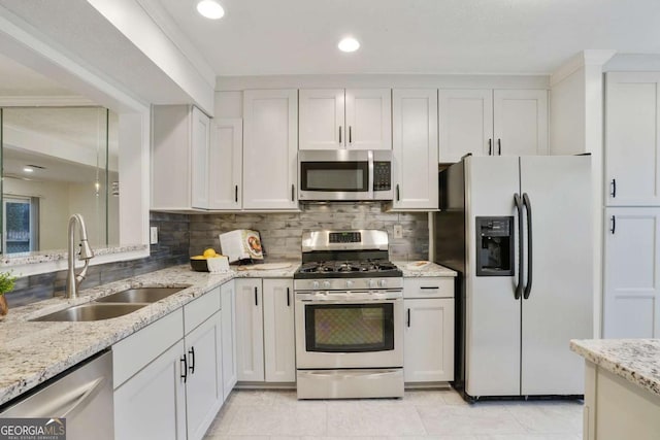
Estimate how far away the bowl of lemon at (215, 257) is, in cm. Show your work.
Opposite edges: (189, 260), (228, 259)
Real size ≈ 27.9 cm
Apparent size = √((228 − 189)² + (260 − 259)²) = 39 px
Focal length ≈ 310 px
Depth = focal length × real size / apparent size = 310 × 27.9 / 39 = 221.8 cm
